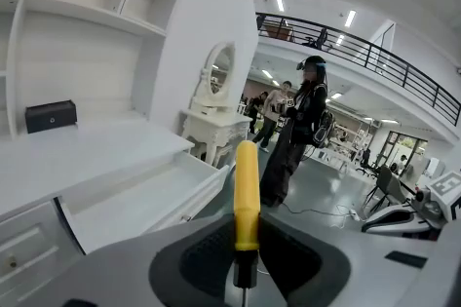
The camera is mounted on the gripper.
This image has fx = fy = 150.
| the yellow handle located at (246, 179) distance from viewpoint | 118 mm. |
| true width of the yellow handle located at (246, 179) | 20 mm. |
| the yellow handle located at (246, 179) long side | 90 mm. |
